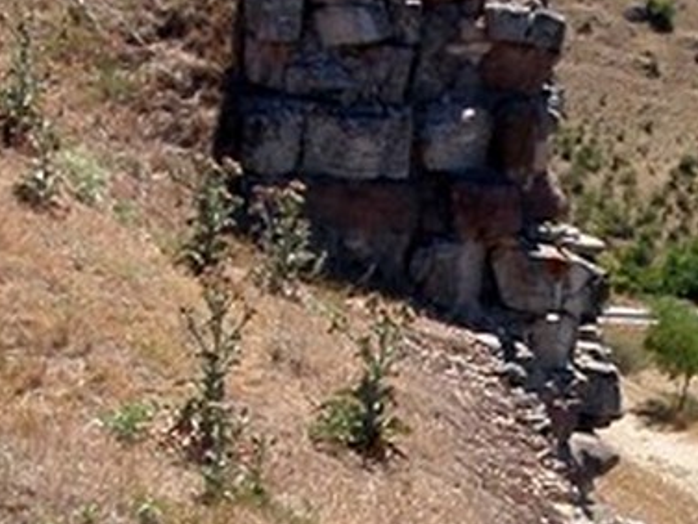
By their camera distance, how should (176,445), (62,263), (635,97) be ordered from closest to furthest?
(176,445), (62,263), (635,97)

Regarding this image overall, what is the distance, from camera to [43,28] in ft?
56.2

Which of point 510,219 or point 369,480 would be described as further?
point 510,219

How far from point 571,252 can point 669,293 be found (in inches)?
983

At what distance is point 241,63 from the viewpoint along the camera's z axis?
55.9ft

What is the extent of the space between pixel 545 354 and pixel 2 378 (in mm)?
6674

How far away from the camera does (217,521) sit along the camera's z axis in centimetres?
942

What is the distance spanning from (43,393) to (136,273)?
2163 millimetres

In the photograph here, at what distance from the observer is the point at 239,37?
56.3 feet

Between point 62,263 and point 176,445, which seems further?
point 62,263

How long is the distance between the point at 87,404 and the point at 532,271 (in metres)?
6.38

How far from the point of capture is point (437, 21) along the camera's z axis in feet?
54.8

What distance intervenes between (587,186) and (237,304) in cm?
3537

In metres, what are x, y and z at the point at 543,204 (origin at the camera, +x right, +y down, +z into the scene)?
(1.89, -0.56, 16.85)

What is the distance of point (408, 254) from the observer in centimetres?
1626

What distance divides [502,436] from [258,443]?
133 inches

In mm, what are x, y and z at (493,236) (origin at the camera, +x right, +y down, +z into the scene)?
(1361, -243, 16340)

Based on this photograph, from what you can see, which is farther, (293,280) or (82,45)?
(82,45)

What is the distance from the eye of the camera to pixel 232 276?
46.6 feet

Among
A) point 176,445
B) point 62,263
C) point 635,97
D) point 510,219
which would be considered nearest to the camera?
point 176,445

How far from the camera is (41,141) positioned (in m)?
14.8

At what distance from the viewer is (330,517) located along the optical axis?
1025 cm

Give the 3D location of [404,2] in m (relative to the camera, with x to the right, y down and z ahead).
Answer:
(0.53, -2.48, 16.54)
